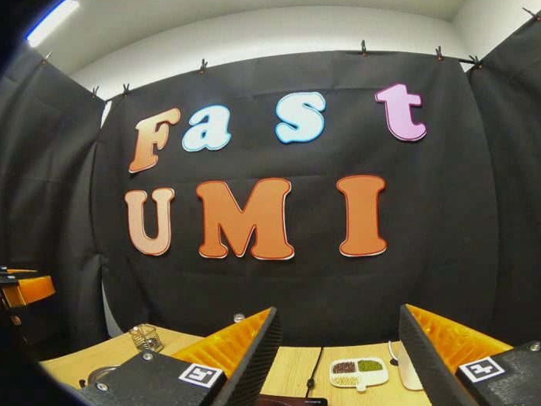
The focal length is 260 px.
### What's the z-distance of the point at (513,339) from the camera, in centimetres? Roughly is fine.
43

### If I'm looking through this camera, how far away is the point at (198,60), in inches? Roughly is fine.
47

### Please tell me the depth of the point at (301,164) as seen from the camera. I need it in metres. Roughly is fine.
0.86

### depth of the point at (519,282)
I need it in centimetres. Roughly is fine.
49

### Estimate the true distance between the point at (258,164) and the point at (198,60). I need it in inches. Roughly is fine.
36

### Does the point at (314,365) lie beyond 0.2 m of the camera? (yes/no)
Yes

